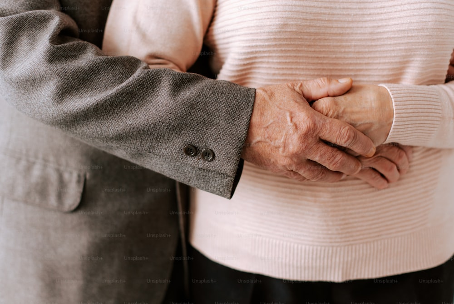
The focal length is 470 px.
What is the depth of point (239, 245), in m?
0.631
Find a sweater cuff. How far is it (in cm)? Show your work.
Position in the image: (413, 114)
Edge pixels: (413, 85), (414, 145)
Span in the image = sqrt((414 - 413)^2 + (145 - 85)^2) = 60 px
Physical span: about 7.0 cm
Depth = focal length * physical span / span in the image = 470 * 7.0 / 60 = 54.8 cm
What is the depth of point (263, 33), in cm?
54.1
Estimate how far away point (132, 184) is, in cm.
68.0
